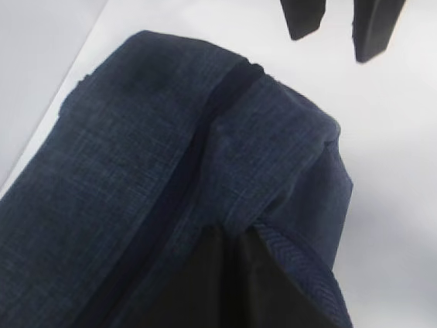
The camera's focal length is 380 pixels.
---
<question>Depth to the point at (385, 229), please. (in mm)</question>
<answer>244 millimetres from the camera.</answer>
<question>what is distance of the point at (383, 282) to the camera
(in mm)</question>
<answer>That's 234 millimetres.</answer>
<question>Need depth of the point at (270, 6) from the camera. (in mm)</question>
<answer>I'd estimate 354 millimetres.</answer>
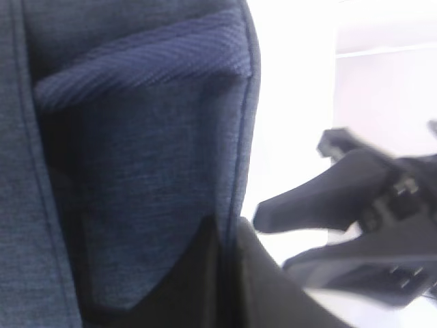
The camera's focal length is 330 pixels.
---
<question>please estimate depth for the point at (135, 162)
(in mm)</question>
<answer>Roughly 114 millimetres from the viewpoint.</answer>
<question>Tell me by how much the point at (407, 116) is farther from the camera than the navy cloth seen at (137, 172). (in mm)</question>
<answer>It's 932 millimetres deeper.</answer>
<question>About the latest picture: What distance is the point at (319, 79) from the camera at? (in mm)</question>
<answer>It's about 663 millimetres away.</answer>
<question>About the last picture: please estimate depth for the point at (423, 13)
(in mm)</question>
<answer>The point at (423, 13) sits about 826 millimetres away.</answer>
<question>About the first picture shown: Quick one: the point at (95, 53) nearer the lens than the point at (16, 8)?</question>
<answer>No.</answer>
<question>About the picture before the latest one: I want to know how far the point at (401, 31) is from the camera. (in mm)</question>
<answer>I'd estimate 293 millimetres.</answer>
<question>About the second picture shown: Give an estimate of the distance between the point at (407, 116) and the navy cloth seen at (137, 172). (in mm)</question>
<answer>That's roughly 1122 millimetres.</answer>
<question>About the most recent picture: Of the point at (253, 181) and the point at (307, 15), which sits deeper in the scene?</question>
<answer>That's the point at (307, 15).</answer>
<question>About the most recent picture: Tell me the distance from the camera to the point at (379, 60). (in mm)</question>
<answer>1108 millimetres, roughly.</answer>
